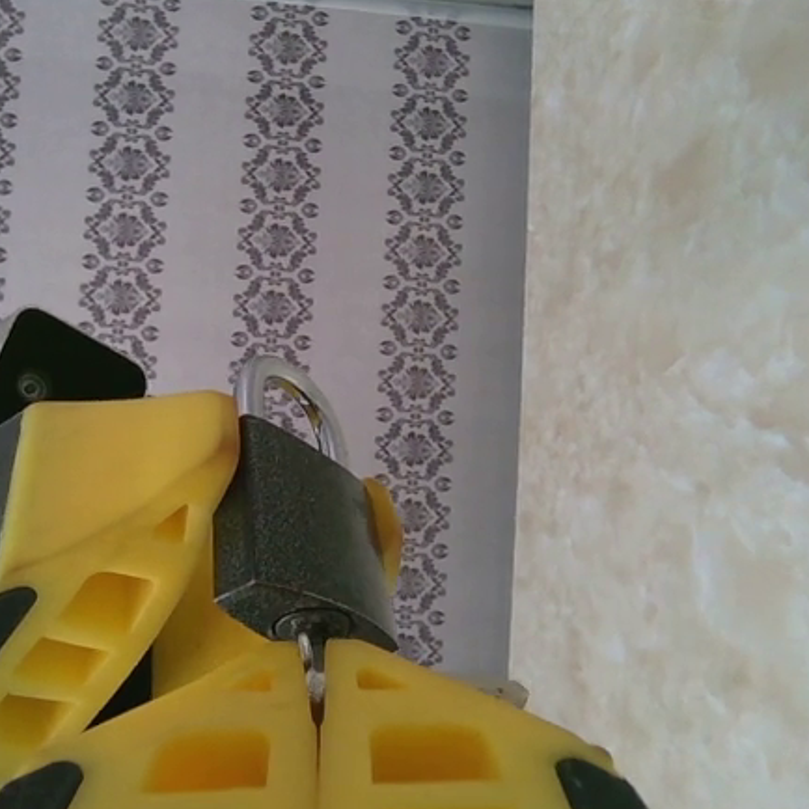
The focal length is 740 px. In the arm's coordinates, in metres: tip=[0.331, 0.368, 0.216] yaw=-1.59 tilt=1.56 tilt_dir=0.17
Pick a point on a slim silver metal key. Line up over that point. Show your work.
Slim silver metal key: at (308, 666)
Going straight down, the gripper lands: right of the image
Error right in the image ~ 0.011 m (measured in the arm's xy plane; from this camera angle, the point appears left of the landing spot)
Error up in the image ~ -0.005 m
Image right, in the arm's axes = (cos(yaw), sin(yaw)) = (cos(-1.59), sin(-1.59)) = (-0.019, -1.000)
Image up, in the arm's axes = (-sin(yaw), cos(yaw)) = (1.000, -0.019)
Move = error right * image right + error up * image up = 0.011 * (-0.019, -1.000) + (-0.005) * (1.000, -0.019) = (-0.005, -0.011) m
New position = tip + move = (0.331, 0.368) + (-0.005, -0.011) = (0.326, 0.357) m
Distance to move = sqrt((-0.005)**2 + (-0.011)**2) = 0.012 m
Lined up before moving (within 0.02 m)? 0.012 < 0.02, so yes
